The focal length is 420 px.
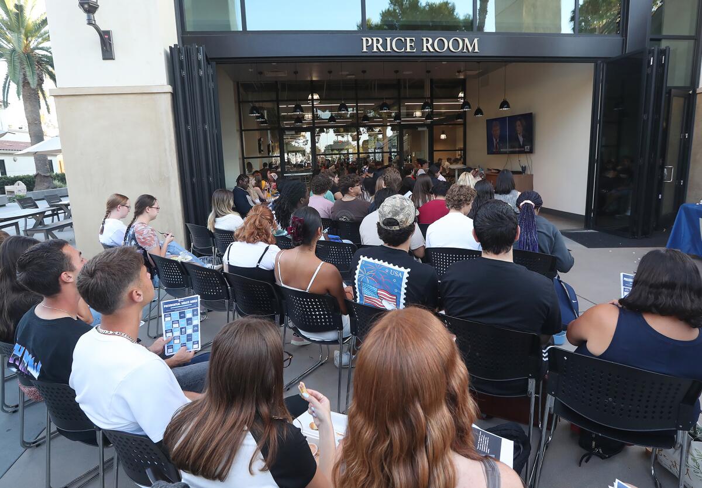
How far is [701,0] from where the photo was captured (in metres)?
7.32

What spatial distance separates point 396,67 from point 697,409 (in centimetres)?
1111

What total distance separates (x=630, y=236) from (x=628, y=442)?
22.1 feet

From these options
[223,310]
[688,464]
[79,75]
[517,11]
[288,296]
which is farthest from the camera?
[517,11]

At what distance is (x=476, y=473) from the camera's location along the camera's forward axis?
38.6 inches

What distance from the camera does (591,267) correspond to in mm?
5766

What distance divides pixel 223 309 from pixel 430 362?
2995 millimetres

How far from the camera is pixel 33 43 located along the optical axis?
56.9 feet

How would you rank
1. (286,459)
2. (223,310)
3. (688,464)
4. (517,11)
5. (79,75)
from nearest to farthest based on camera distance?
1. (286,459)
2. (688,464)
3. (223,310)
4. (79,75)
5. (517,11)

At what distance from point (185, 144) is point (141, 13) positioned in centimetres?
179

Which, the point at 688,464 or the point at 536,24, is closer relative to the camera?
the point at 688,464

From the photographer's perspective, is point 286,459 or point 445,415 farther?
point 286,459

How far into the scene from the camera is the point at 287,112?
13461 millimetres

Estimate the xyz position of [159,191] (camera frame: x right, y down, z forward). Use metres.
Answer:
(-2.82, -0.77, 6.24)

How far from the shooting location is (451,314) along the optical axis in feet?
7.70

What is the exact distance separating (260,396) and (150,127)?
5937 millimetres

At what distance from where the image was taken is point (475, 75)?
1316 centimetres

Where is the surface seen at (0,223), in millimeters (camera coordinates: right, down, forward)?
(-8626, -512, 10453)

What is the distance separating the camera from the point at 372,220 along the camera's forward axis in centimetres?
414

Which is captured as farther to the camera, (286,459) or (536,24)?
(536,24)

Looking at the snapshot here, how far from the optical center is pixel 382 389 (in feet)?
3.10

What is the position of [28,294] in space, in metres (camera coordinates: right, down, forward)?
(-1.78, 0.28, 2.34)

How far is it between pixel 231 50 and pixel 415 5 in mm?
3067
